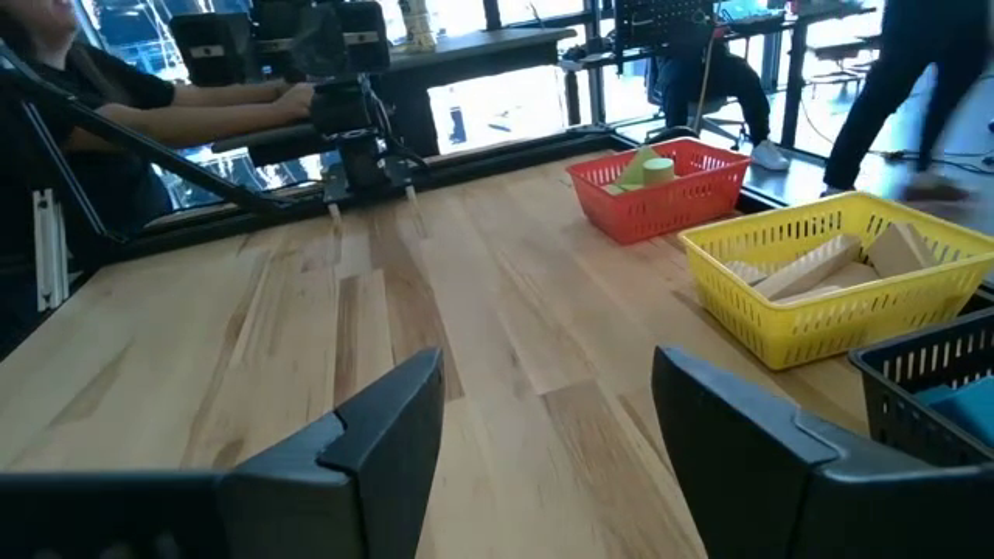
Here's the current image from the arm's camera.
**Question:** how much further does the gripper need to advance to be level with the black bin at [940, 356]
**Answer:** Roughly 12.0 cm.

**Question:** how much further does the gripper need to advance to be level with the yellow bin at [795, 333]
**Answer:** Roughly 16.6 cm.

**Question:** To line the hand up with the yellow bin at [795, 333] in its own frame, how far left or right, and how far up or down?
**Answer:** It's 15.9 cm right and 7.4 cm down.

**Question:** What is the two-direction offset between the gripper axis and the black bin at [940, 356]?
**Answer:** The gripper should go 20.4 cm right and 6.5 cm down.

